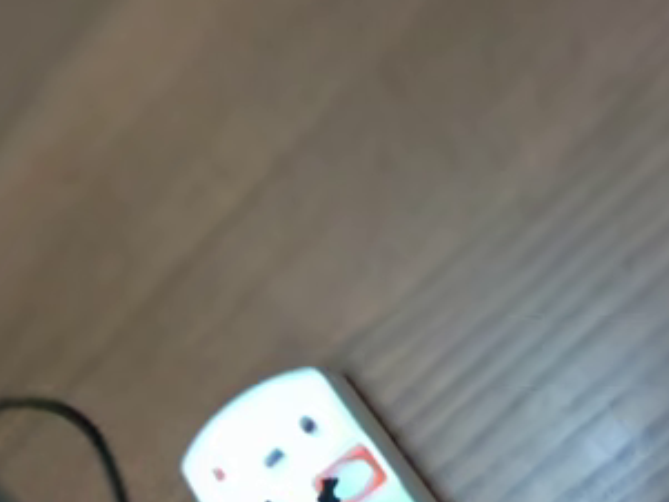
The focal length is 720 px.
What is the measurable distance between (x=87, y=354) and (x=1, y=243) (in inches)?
4.08

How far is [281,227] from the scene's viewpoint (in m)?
0.302

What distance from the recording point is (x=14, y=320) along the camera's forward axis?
377mm

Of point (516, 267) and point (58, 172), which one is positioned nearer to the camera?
point (516, 267)

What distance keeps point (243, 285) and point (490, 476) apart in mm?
129

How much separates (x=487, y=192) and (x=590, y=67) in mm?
54

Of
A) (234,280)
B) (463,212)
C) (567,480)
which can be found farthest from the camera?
(234,280)

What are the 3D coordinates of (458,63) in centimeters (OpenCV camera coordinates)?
(4.7, -7.1, 27.8)

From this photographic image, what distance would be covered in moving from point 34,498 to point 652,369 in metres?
0.281

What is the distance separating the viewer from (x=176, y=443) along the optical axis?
302mm

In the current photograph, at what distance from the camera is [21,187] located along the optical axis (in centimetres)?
40.3

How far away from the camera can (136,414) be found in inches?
12.51

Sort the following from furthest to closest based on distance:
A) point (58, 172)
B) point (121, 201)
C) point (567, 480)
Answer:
1. point (58, 172)
2. point (121, 201)
3. point (567, 480)

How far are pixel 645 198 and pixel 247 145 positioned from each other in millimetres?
167

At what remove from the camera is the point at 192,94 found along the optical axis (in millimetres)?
349

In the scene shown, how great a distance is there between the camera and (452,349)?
25.0 cm

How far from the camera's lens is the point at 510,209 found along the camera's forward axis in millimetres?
252

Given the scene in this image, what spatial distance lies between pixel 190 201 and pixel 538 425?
0.607 ft

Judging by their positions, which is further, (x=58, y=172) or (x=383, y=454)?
(x=58, y=172)

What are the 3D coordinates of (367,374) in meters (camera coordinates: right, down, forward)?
(0.012, 0.045, 0.264)

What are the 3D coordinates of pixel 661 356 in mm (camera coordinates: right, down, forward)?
(98, 32, 216)

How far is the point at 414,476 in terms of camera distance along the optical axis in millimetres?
238

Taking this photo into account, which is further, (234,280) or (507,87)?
(234,280)
